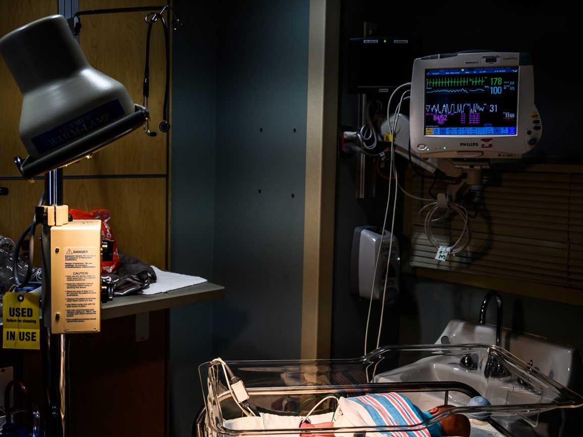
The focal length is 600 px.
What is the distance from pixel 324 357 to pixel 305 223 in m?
0.56

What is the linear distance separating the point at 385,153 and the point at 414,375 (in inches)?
34.8

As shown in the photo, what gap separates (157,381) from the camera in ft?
8.33

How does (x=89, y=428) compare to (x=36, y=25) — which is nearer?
(x=36, y=25)

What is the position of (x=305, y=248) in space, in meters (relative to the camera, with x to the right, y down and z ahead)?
(0.06, 0.12, 2.48)

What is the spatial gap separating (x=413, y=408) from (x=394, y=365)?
1.76 feet

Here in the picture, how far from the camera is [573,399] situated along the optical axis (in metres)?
1.65

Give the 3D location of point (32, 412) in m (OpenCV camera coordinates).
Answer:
(-0.88, 0.66, 2.02)

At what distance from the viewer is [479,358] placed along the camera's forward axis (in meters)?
2.18

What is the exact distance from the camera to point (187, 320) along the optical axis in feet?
9.59

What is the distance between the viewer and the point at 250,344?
2797 mm

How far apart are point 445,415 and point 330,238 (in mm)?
982

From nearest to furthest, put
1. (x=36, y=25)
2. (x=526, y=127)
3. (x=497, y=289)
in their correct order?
(x=36, y=25), (x=526, y=127), (x=497, y=289)

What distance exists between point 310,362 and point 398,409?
44 centimetres

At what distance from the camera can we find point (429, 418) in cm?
158

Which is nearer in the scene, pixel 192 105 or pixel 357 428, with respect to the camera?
pixel 357 428

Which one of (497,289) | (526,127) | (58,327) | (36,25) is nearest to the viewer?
(36,25)

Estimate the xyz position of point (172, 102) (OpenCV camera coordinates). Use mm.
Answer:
(-554, -542, 2766)

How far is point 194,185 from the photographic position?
2900 millimetres

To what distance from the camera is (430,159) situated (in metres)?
2.33

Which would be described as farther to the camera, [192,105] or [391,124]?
[192,105]

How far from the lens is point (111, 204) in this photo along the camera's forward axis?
2583 mm

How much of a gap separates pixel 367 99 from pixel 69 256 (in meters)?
1.51
